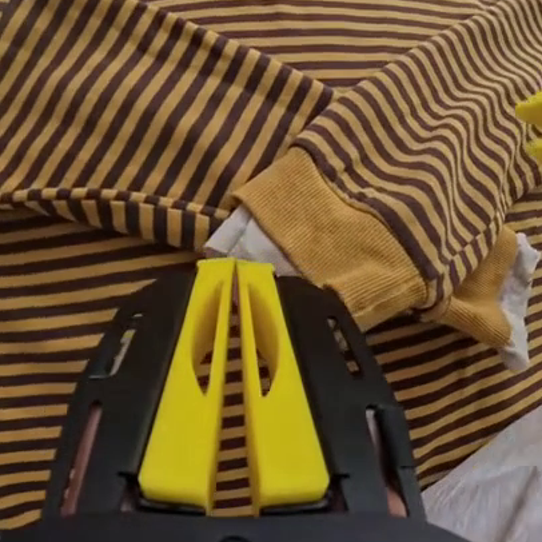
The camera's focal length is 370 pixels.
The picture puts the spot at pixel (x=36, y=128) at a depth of 184 millimetres.
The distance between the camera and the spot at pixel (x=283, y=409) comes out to 76 millimetres.
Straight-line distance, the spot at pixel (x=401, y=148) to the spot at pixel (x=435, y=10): 157 millimetres.
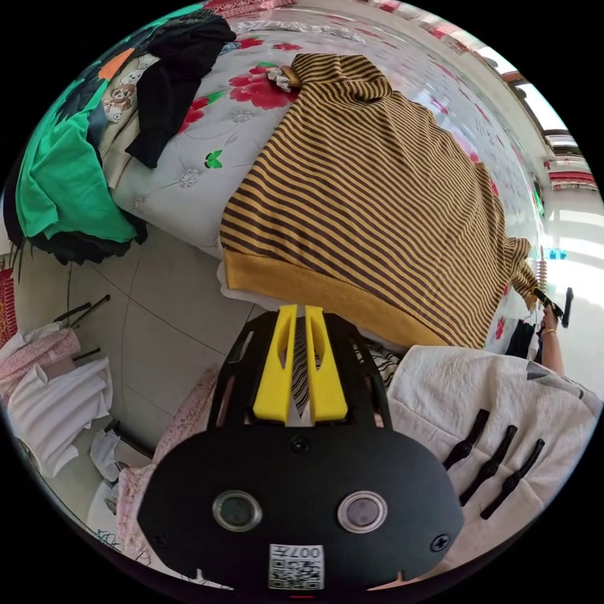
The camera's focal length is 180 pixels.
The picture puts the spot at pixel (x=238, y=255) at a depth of 209 millimetres.
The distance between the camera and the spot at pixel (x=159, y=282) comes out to 878 millimetres.
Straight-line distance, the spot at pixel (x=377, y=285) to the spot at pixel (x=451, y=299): 187 millimetres.
